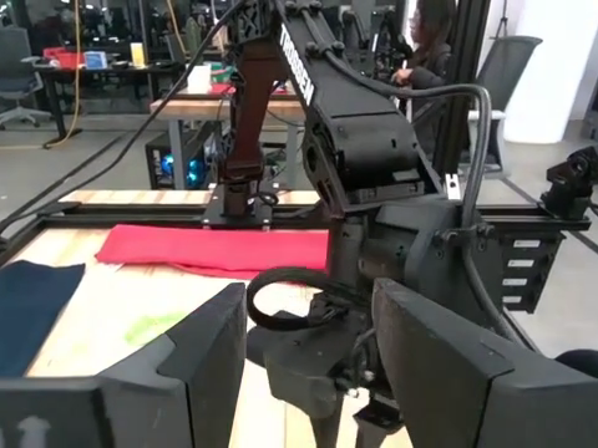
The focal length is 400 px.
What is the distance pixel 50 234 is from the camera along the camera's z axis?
0.69 metres

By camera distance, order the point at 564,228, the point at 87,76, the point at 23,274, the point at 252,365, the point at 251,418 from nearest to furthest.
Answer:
the point at 251,418 < the point at 252,365 < the point at 23,274 < the point at 564,228 < the point at 87,76

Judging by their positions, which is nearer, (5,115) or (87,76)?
(87,76)

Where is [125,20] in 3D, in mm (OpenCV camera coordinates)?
(-1741, -2042, 3920)

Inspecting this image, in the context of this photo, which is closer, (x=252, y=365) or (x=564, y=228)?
(x=252, y=365)

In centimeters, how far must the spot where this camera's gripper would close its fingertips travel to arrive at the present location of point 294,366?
17.6

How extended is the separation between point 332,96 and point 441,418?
259 mm

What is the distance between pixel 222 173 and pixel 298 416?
1.402ft

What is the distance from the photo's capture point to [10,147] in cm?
390.1

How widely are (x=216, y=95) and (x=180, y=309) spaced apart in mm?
1667

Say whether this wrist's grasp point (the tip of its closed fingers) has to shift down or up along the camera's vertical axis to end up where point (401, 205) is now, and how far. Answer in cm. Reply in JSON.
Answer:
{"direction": "up", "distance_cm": 3.1}

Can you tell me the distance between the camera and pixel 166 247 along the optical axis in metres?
0.64

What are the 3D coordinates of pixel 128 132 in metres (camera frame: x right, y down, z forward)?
(-1.886, -1.016, 4.351)

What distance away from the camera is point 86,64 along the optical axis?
352.9 cm

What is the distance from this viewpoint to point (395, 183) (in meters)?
0.28

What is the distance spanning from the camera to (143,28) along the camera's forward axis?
12.003 feet

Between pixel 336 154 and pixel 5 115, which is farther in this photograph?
pixel 5 115

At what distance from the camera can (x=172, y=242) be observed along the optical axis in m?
0.66

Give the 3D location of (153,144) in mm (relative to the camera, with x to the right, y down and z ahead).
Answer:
(-909, -495, 2469)

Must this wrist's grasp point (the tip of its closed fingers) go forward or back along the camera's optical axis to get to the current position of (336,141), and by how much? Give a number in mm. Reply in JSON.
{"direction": "forward", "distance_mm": 161}

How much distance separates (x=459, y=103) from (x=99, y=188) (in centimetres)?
294.0

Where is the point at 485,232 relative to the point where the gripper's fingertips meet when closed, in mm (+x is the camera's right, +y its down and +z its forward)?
(98, -16, 115)

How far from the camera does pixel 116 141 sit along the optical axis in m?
4.07

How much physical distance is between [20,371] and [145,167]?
324.5 cm

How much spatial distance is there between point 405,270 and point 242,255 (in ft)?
1.43

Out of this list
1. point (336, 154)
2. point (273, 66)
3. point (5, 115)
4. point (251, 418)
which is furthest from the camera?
point (5, 115)

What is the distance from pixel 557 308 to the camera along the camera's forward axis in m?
1.99
